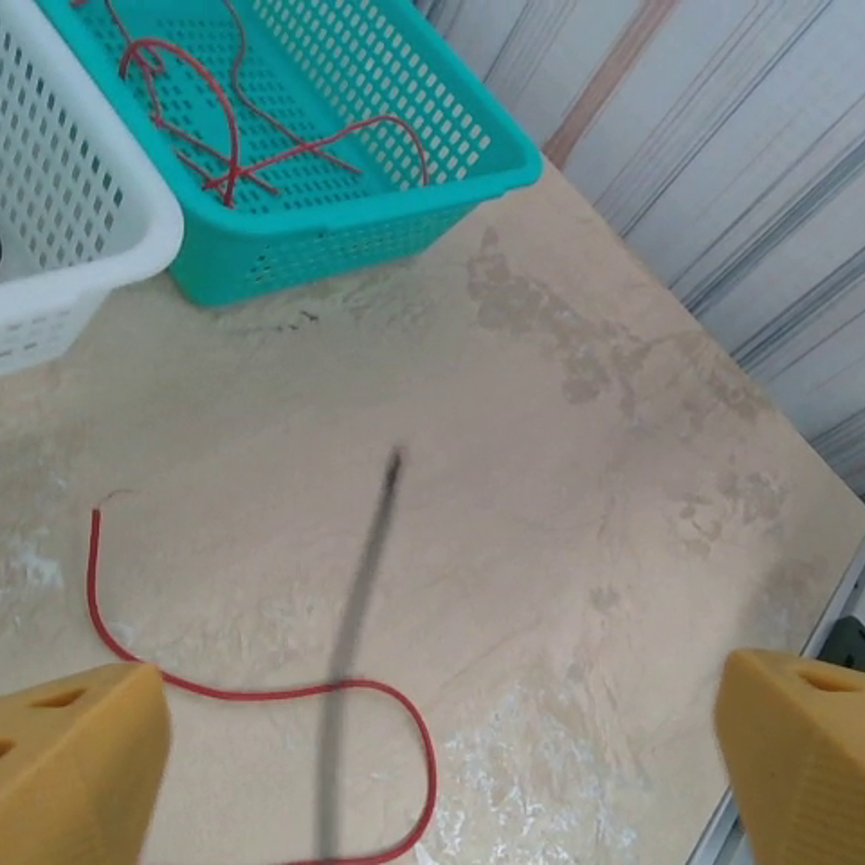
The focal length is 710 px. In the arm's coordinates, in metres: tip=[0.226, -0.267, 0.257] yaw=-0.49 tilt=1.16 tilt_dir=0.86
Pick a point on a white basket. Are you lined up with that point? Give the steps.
White basket: at (85, 211)
Spot straight below the gripper: (159, 859)
Offset right in the picture ≈ -0.104 m
Offset up in the picture ≈ 0.252 m
Picture right, in the arm's axes = (cos(yaw), sin(yaw)) = (cos(-0.49), sin(-0.49)) = (0.882, -0.471)
Picture up, in the arm's axes = (-sin(yaw), cos(yaw)) = (0.471, 0.882)
Move = offset right · picture right + offset up · picture up = -0.104 · (0.882, -0.471) + 0.252 · (0.471, 0.882) = (0.027, 0.271) m
Target = tip + move = (0.226, -0.267) + (0.027, 0.271) = (0.253, 0.004) m
Length of the move = √(0.027² + 0.271²) = 0.272 m
Lined up (within 0.02 m)? 0.272 ≥ 0.02, so no
